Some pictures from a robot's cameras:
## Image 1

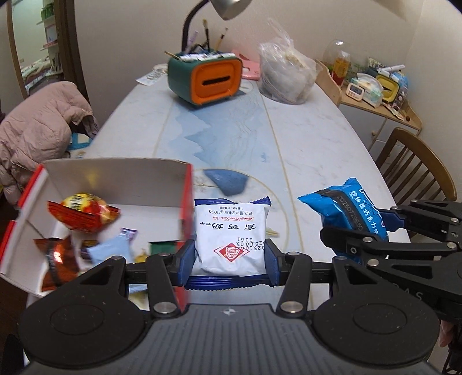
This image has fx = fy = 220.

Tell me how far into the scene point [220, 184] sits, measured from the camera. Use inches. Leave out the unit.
16.6

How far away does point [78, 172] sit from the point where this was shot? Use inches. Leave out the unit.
11.8

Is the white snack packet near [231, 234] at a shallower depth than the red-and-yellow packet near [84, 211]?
yes

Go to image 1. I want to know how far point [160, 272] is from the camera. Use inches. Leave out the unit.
3.3

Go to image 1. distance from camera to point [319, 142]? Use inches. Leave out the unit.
21.7

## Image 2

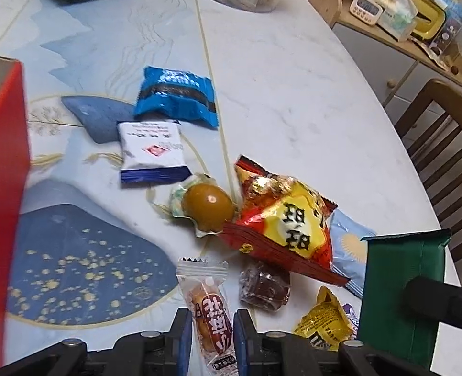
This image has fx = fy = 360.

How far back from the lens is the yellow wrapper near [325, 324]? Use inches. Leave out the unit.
9.9

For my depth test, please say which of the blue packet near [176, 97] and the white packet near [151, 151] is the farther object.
blue packet

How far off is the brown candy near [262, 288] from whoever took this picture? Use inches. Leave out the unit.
10.2

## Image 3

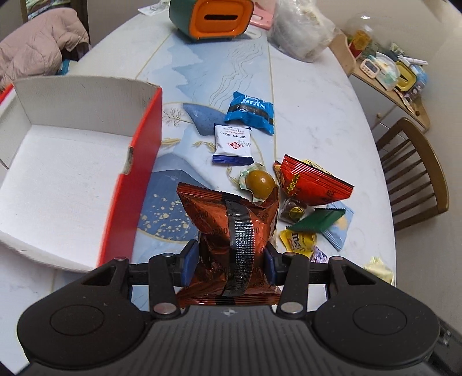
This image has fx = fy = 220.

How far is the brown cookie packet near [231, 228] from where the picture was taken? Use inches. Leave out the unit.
4.9

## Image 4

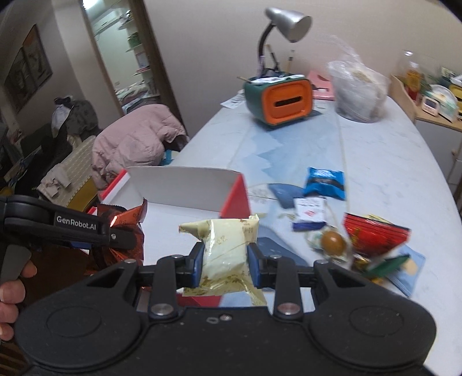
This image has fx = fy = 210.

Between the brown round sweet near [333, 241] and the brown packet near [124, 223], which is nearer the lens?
brown packet

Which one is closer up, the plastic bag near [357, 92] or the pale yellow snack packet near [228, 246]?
pale yellow snack packet

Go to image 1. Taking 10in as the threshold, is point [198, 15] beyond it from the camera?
yes

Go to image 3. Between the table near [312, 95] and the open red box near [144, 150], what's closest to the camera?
open red box

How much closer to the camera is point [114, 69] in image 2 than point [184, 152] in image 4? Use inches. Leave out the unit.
9.7

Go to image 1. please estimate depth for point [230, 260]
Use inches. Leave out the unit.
5.6

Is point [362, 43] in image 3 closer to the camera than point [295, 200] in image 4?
no

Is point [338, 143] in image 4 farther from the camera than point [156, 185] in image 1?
yes

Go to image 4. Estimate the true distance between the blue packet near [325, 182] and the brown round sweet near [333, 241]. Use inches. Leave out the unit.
5.5

